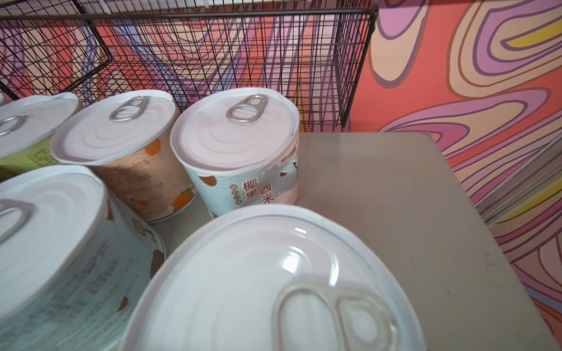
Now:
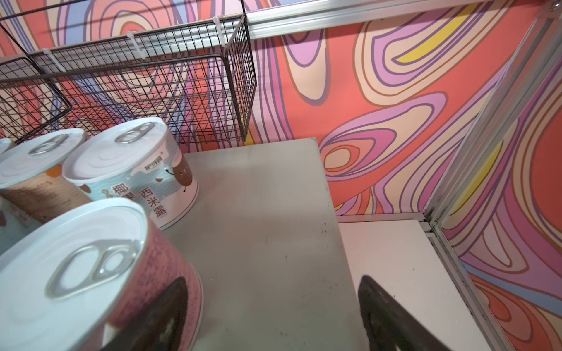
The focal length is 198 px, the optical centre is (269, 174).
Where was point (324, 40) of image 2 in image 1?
[425, 7]
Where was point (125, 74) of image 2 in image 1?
[172, 25]
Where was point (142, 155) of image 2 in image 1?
[280, 144]
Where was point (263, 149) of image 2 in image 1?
[363, 140]
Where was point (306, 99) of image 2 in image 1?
[378, 79]
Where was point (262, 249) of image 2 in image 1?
[410, 276]
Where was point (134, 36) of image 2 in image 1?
out of view
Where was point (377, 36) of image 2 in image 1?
[494, 9]
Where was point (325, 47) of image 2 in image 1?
[424, 17]
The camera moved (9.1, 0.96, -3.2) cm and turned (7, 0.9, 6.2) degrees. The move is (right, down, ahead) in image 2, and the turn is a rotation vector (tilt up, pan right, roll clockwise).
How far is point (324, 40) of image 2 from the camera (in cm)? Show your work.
Match in image 1: (425, 7)
Lens distortion: small, but non-square pixels can throw off triangulation
Depth ~ 32.0 cm
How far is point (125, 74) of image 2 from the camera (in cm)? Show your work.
Match in image 1: (172, 25)
Lens distortion: small, but non-square pixels can throw off triangulation
Depth ~ 37.6 cm
